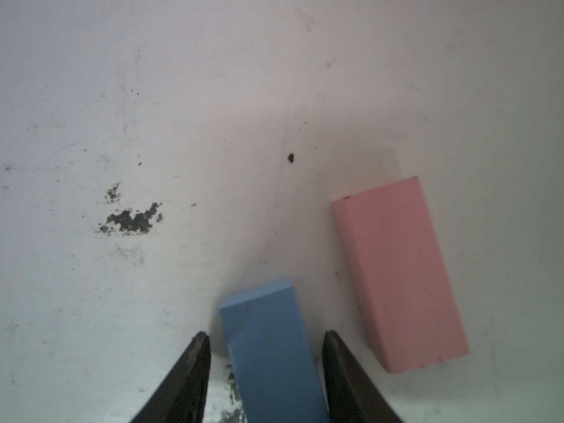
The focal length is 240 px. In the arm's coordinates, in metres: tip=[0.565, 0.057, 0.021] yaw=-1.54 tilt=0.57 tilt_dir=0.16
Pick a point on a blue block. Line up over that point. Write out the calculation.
Blue block: at (270, 348)
Where the gripper would land: (267, 344)
Gap right in the image ≈ 0.001 m
Gap up in the image ≈ 0.004 m
Image right, in the arm's axes = (cos(yaw), sin(yaw)) = (cos(-1.54), sin(-1.54)) = (0.031, -1.000)
Image up, in the arm's axes = (-sin(yaw), cos(yaw)) = (1.000, 0.031)
Move = gap right × image right + gap up × image up = 0.001 × (0.031, -1.000) + 0.004 × (1.000, 0.031) = (0.004, -0.001) m
New position = tip + move = (0.565, 0.057) + (0.004, -0.001) = (0.569, 0.056) m
Length of the move = √(0.004² + (-0.001)²) = 0.004 m
Lined up before moving (within 0.02 m)? 0.004 < 0.02, so yes
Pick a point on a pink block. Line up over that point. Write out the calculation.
Pink block: at (399, 271)
Where the gripper would land: (267, 344)
Gap right in the image ≈ 0.047 m
Gap up in the image ≈ 0.030 m
Image right, in the arm's axes = (cos(yaw), sin(yaw)) = (cos(-1.54), sin(-1.54)) = (0.031, -1.000)
Image up, in the arm's axes = (-sin(yaw), cos(yaw)) = (1.000, 0.031)
Move = gap right × image right + gap up × image up = 0.047 × (0.031, -1.000) + 0.030 × (1.000, 0.031) = (0.031, -0.046) m
New position = tip + move = (0.565, 0.057) + (0.031, -0.046) = (0.596, 0.011) m
Length of the move = √(0.031² + (-0.046)²) = 0.055 m
Lined up before moving (within 0.02 m)? 0.055 ≥ 0.02, so no
